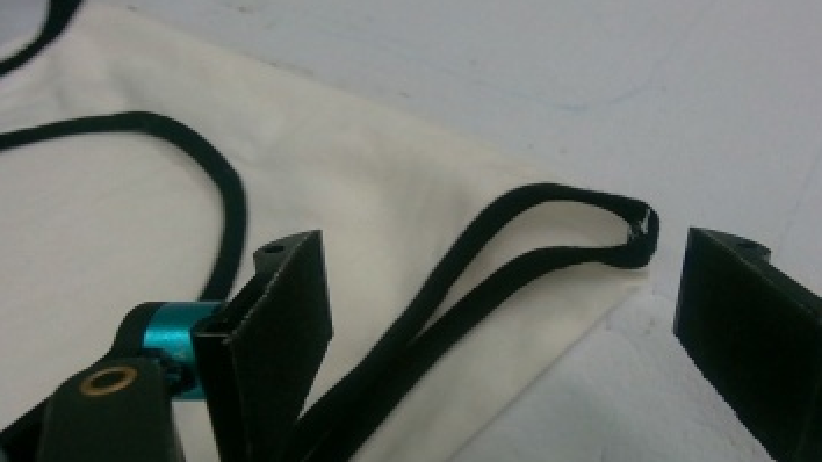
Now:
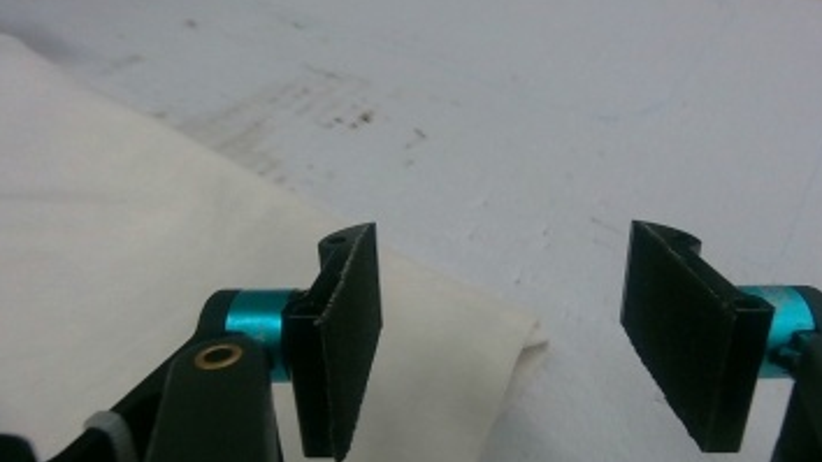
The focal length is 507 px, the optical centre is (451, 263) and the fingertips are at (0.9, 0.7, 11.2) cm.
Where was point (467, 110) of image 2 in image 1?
[417, 99]
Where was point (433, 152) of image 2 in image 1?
[372, 148]
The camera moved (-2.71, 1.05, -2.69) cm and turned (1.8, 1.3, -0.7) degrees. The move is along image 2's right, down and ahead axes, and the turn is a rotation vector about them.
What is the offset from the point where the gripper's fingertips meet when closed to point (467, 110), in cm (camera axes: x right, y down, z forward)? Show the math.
Same point in image 1: (417, 99)
Lens distortion: small
Without the rotation = (417, 99) rotated by (-1.8, -1.3, 0.7) degrees = (408, 116)
Parallax in x = 408 - 467 = -59 px
Pixels from centre = 408 - 451 = -43 px
Depth = (focal length * move right - pixels from centre * move ahead) / parallax = (507 * (-2.71) - (-43) * (-2.69)) / (-59) = (-1373.97 - 115.67) / (-59) = -1489.64 / (-59) = 25.2 cm
Right of the camera = (x - centre x) * depth / focal length = (467 - 451) * 25.2 / 507 = 0.8 cm
Down from the camera = (y - centre y) * depth / focal length = (110 - 263) * 25.2 / 507 = -7.6 cm
Offset = (right, down, depth) - fingertips = (0.8, -7.6, 25.2) - (0.9, 0.7, 11.2) = (-0.1, -8.3, 14.0) cm
Between the fingers? no
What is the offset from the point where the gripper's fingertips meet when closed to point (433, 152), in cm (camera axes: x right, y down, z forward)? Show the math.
Same point in image 1: (372, 148)
Lens distortion: small
Without the rotation = (372, 148) rotated by (-1.8, -1.3, 0.7) degrees = (362, 163)
Parallax in x = 362 - 433 = -71 px
Pixels from centre = 362 - 451 = -89 px
Depth = (focal length * move right - pixels from centre * move ahead) / parallax = (507 * (-2.71) - (-89) * (-2.69)) / (-71) = (-1373.97 - 239.41) / (-71) = -1613.38 / (-71) = 22.7 cm
Right of the camera = (x - centre x) * depth / focal length = (433 - 451) * 22.7 / 507 = -0.8 cm
Down from the camera = (y - centre y) * depth / focal length = (152 - 263) * 22.7 / 507 = -5.0 cm
Offset = (right, down, depth) - fingertips = (-0.8, -5.0, 22.7) - (0.9, 0.7, 11.2) = (-1.7, -5.7, 11.5) cm
Between the fingers? no
